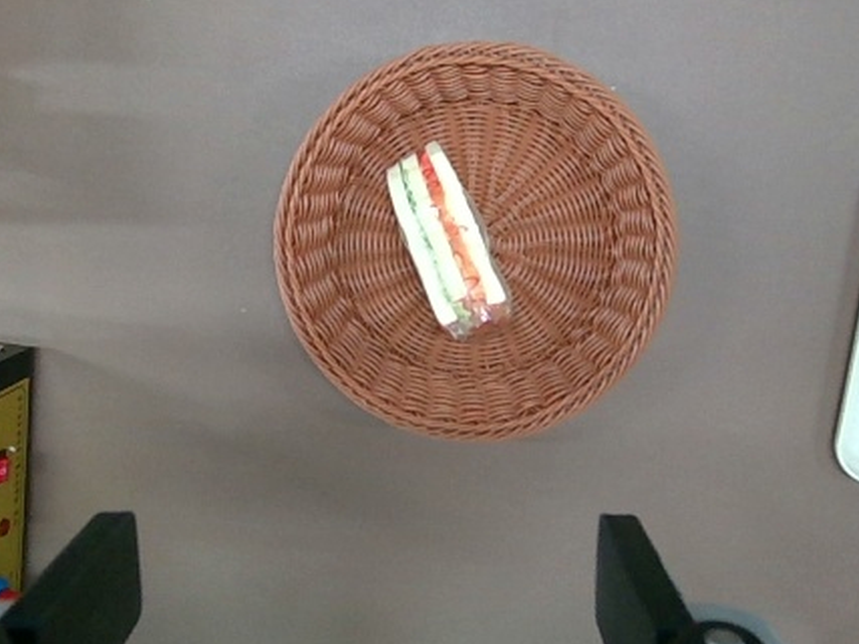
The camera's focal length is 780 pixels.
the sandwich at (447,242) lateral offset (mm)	25 to the right
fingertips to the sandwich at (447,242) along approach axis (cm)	37
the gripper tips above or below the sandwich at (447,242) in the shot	below
